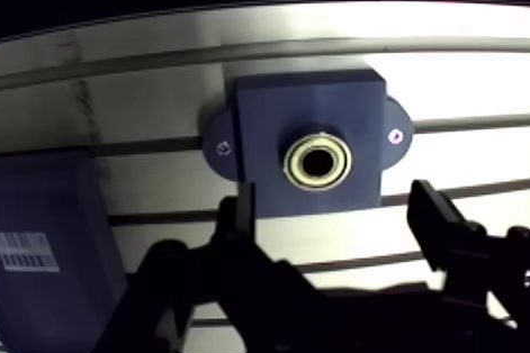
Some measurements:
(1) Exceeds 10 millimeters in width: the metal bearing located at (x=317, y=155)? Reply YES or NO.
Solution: YES
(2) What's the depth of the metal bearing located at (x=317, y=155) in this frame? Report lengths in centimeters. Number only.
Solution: 22.0
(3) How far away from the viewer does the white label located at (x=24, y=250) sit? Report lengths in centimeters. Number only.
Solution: 26.9
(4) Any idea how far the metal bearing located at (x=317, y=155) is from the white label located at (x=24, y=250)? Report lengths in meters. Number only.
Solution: 0.214
